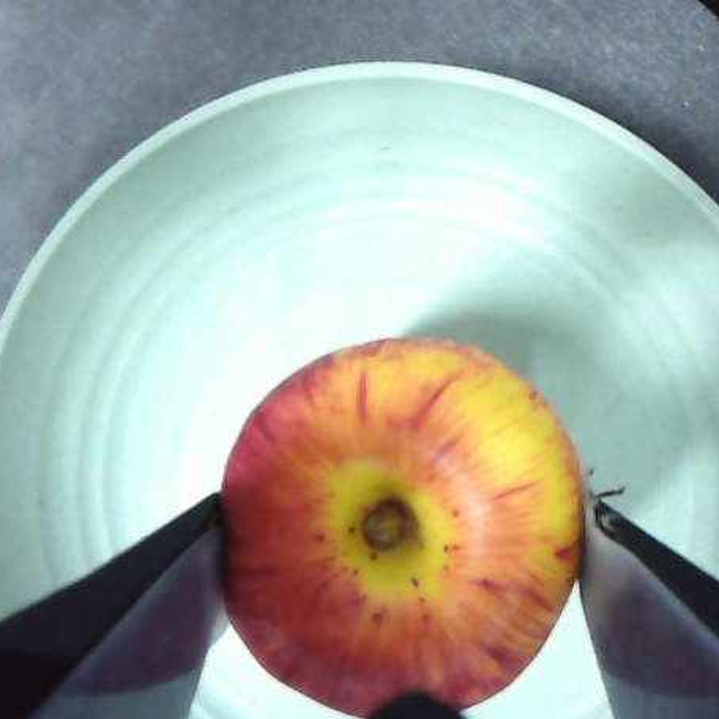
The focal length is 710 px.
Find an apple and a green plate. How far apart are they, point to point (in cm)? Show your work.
Apple: at (401, 489), depth ≈ 11.9 cm
Green plate: at (327, 208), depth ≈ 18.3 cm
Offset across the image ≈ 6.5 cm
Depth offset = 18.3 - 11.9 = 6.4 cm
Straight-line distance = sqrt(offset across the image^2 + depth offset^2) = sqrt(6.5^2 + 6.4^2) = 9.1 cm
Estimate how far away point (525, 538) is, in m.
0.116
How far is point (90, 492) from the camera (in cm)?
18.5
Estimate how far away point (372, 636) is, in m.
0.117
